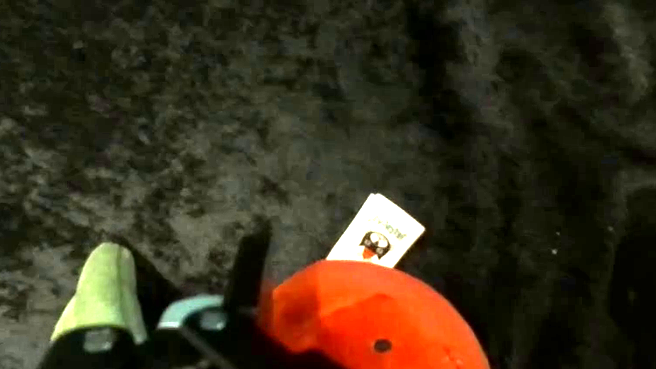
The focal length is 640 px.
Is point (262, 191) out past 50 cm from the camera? no
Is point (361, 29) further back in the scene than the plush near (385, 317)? yes
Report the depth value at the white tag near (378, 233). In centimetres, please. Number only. 19.4
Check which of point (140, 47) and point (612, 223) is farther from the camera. point (140, 47)
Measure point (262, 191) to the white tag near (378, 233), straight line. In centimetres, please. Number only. 4.4
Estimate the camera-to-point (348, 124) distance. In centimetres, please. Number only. 20.8
